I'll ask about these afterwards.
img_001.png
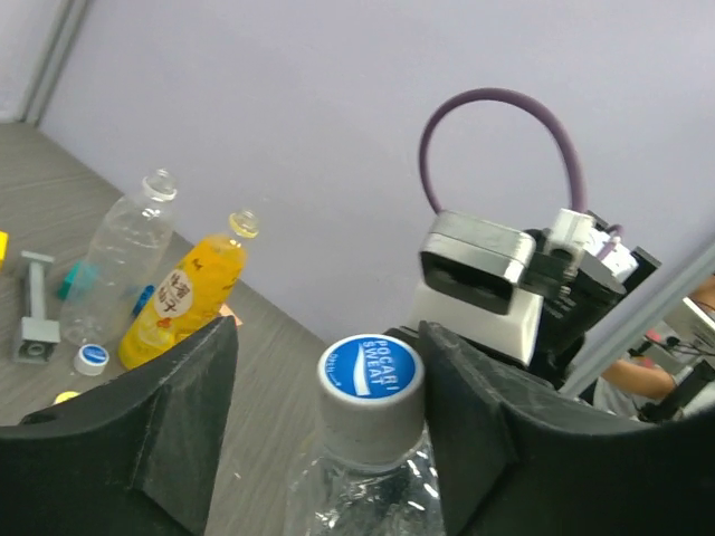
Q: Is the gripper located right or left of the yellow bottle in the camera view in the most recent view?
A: right
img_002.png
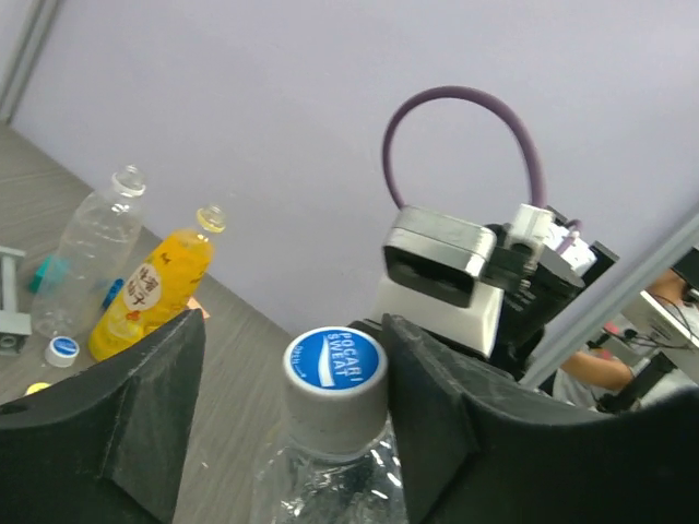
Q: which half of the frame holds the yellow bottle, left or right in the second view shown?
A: left
